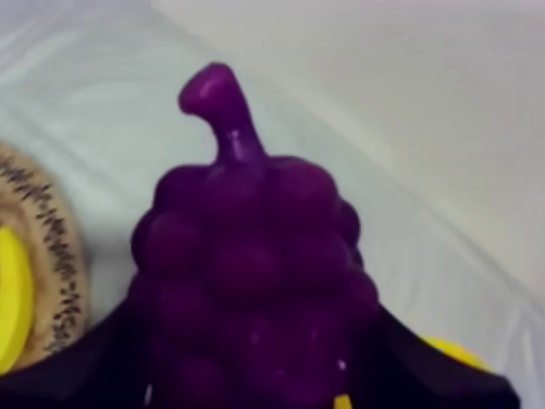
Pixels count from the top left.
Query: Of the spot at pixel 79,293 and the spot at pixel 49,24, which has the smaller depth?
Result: the spot at pixel 79,293
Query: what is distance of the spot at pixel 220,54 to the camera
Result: 464 millimetres
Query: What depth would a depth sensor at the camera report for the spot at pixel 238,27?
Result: 440 millimetres
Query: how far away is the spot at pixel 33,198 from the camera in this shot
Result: 347 millimetres
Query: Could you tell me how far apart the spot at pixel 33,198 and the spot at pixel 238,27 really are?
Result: 281 millimetres
